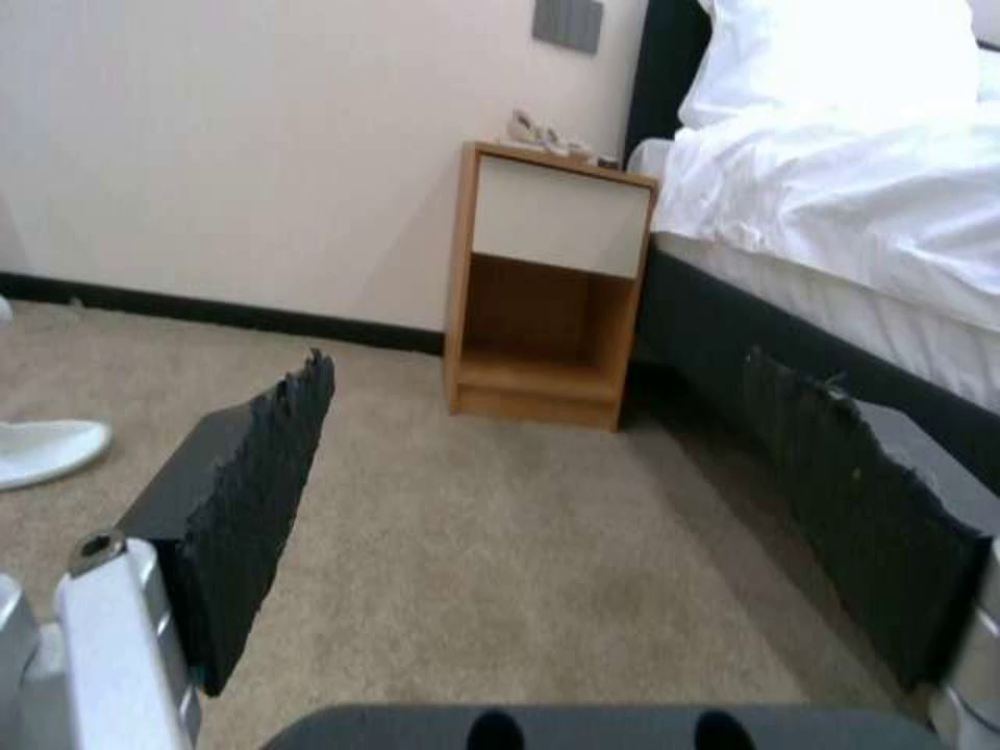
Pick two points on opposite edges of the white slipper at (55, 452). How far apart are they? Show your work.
Real size: about 8.4 cm
Edge pixels: (54, 421), (56, 477)
Size in the image = sqrt((56 - 54)^2 + (477 - 421)^2) = 56 px
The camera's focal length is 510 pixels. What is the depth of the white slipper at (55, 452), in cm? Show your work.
Depth = focal length * real size / size in the image = 510 * 8.4 / 56 = 76.5 cm
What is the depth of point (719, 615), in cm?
74.6
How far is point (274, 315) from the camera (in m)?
1.33
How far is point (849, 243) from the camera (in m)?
0.61
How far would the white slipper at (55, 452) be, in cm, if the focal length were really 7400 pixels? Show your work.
Depth = focal length * real size / size in the image = 7400 * 8.4 / 56 = 1110.0 cm
